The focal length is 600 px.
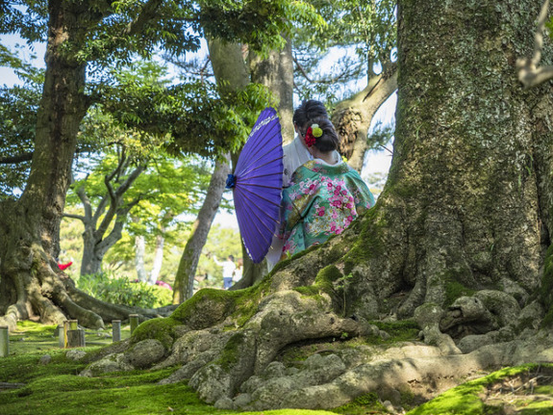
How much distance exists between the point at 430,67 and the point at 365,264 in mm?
1590

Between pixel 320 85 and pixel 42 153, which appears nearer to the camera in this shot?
pixel 42 153

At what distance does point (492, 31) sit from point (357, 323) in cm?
241

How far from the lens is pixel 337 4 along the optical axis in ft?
52.0

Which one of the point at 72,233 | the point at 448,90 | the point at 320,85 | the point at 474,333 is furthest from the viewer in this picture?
the point at 72,233

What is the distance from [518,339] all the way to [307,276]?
1713 millimetres

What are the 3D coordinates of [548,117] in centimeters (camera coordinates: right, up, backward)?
(195, 64, -422)

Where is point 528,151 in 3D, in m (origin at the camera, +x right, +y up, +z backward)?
(1.80, 0.40, -4.20)

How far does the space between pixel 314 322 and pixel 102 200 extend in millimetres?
20655

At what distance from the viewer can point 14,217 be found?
35.4 feet

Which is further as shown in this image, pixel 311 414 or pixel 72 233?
pixel 72 233

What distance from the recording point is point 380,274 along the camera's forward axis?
14.0 ft

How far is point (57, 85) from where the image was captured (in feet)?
36.6

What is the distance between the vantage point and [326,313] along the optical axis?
12.2 ft

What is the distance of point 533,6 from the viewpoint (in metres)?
4.49

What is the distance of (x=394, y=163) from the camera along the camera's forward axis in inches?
181

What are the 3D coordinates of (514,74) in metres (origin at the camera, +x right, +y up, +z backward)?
(1.74, 0.97, -4.32)

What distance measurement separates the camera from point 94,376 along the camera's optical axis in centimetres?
405

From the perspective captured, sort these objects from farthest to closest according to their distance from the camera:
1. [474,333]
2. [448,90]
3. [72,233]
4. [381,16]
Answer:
[72,233] → [381,16] → [448,90] → [474,333]

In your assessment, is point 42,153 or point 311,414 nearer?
point 311,414

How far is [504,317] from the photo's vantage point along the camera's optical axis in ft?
11.7

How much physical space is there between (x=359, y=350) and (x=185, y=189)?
846 inches

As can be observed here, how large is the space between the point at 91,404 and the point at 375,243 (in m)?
2.18
